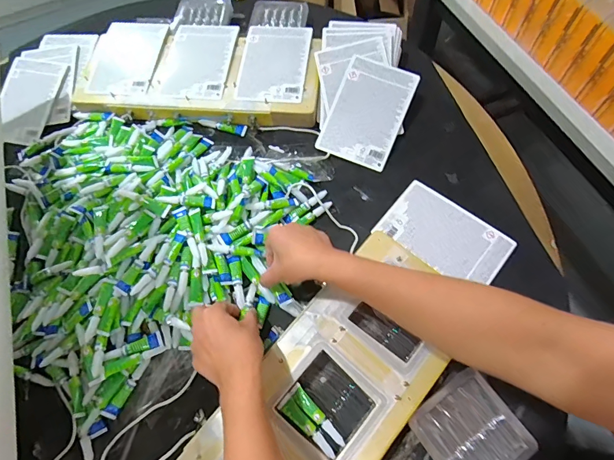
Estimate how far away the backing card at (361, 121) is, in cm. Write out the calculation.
Endpoints: (387, 65), (347, 160)
True span ≈ 16.9 cm
Apparent span = √((387 − 347)² + (160 − 65)²) = 103 px
Focal length ≈ 370 px
Depth = focal length × true span / apparent span = 370 × 16.9 / 103 = 60.7 cm
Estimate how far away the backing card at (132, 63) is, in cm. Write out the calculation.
Endpoints: (85, 91), (168, 25)
True span ≈ 19.0 cm
Apparent span = √((168 − 85)² + (91 − 25)²) = 106 px
Depth = focal length × true span / apparent span = 370 × 19.0 / 106 = 66.3 cm
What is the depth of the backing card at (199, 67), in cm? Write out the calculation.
Endpoints: (160, 93), (238, 27)
True span ≈ 18.1 cm
Apparent span = √((238 − 160)² + (93 − 27)²) = 102 px
Depth = focal length × true span / apparent span = 370 × 18.1 / 102 = 65.7 cm
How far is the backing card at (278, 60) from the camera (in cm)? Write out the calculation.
Endpoints: (240, 64), (307, 64)
True span ≈ 11.7 cm
Apparent span = 307 − 240 = 67 px
Depth = focal length × true span / apparent span = 370 × 11.7 / 67 = 64.6 cm
